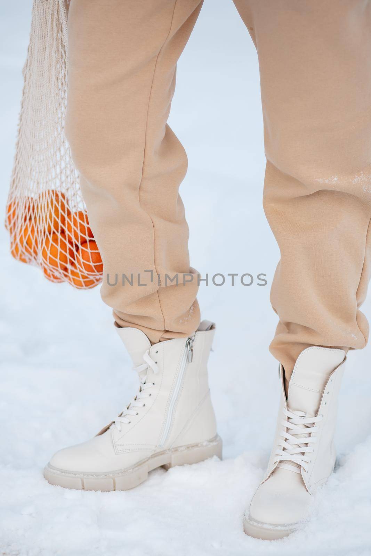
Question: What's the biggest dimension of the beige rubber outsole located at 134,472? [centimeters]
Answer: 23.9

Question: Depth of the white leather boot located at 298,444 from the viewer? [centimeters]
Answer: 99.2

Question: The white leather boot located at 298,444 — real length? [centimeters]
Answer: 26.4

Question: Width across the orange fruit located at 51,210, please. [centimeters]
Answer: 6.9

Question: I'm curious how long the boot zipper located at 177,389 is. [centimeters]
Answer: 16.4

